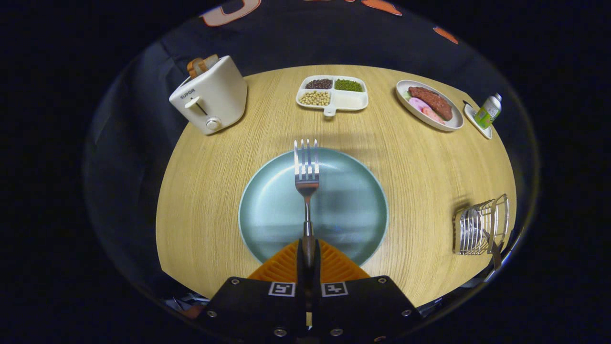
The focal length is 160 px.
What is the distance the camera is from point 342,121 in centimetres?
29.0

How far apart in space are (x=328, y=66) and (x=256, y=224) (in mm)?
586

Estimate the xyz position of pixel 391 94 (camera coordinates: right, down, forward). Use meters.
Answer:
(0.213, -0.249, 0.311)

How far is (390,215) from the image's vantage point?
0.685 feet

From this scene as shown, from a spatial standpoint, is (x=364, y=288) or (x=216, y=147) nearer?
(x=364, y=288)

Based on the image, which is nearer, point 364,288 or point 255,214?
point 364,288

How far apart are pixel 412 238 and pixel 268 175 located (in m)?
0.256

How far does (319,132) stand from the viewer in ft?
0.939

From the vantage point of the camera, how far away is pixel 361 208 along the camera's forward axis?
211 mm

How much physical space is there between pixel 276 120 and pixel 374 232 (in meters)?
0.309

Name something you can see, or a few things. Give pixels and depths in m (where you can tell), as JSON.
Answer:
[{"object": "fork", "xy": [307, 179]}, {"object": "plate", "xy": [353, 209], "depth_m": 0.213}, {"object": "wire cutlery holder", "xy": [479, 224]}, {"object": "worktop", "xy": [419, 162], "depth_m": 0.232}]

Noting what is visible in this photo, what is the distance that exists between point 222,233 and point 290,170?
0.596 ft

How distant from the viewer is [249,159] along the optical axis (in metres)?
0.284

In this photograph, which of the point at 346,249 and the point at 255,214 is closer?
the point at 346,249

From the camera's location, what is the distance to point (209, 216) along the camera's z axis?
251mm

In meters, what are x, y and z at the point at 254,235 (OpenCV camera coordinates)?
(-0.082, 0.099, 0.210)

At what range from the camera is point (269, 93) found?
1.217ft

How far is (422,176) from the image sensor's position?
0.222 m
